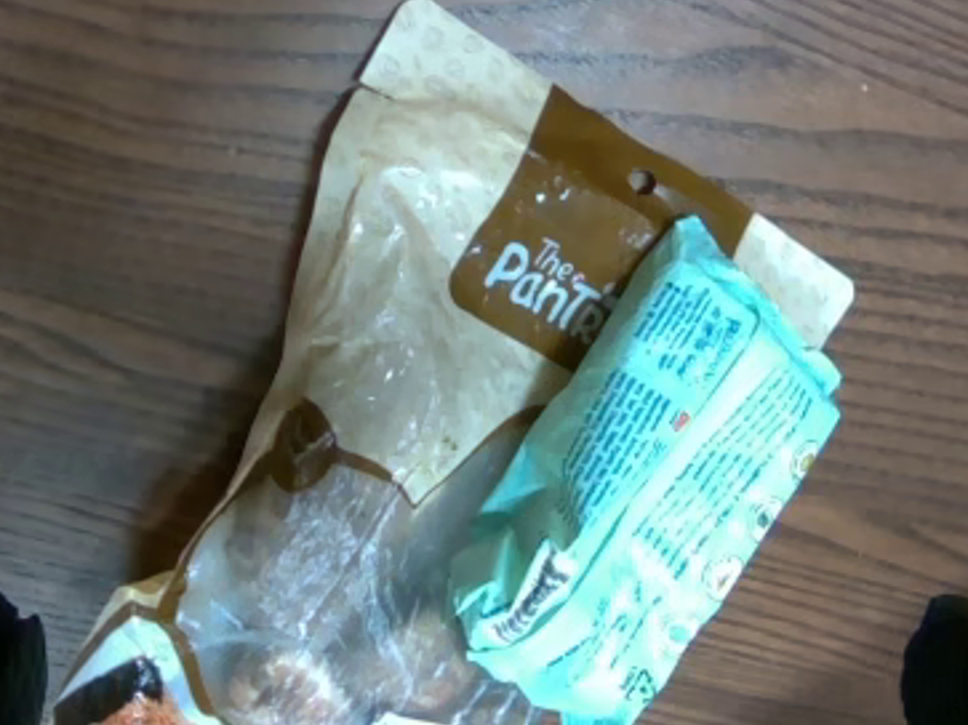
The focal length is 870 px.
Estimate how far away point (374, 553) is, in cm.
21.5
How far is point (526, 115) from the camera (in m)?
0.224
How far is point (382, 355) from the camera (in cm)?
21.0
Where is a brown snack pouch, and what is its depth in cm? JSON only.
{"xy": [497, 203], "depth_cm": 21.4}
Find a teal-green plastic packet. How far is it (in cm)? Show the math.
Location: (644, 491)
Endpoints: (514, 683), (769, 301)
Apparent span = √((769 − 514)² + (683 − 301)²) = 459 px
Real span ≈ 11.7 cm
Distance from the camera = focal length × real span / apparent span = 870 × 11.7 / 459 = 22.2 cm
